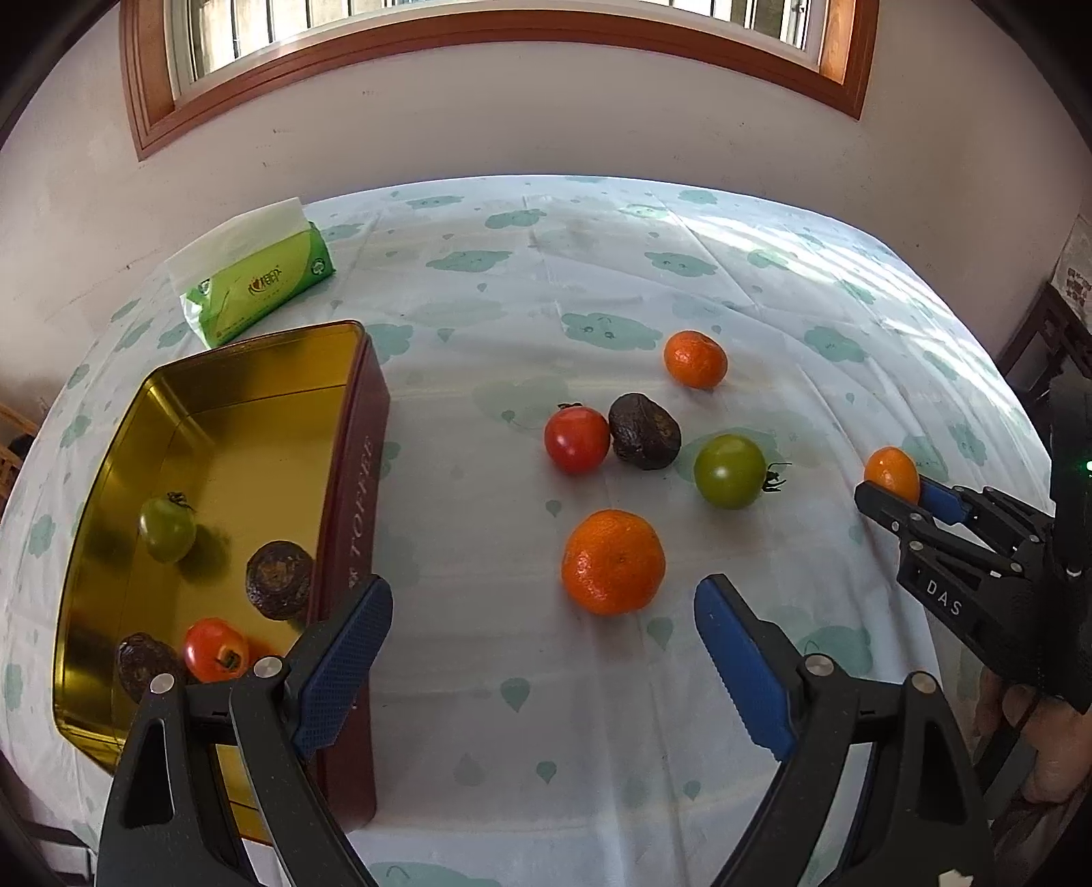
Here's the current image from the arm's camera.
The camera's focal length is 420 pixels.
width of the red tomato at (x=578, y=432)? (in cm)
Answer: 3.0 cm.
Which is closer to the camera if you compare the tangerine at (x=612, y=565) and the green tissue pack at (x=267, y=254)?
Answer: The tangerine.
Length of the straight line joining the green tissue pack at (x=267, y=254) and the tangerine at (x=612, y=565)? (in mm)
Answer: 343 mm.
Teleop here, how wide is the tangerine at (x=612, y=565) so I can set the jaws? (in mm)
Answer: 39 mm.
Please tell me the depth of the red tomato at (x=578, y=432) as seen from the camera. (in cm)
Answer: 18.8 cm.
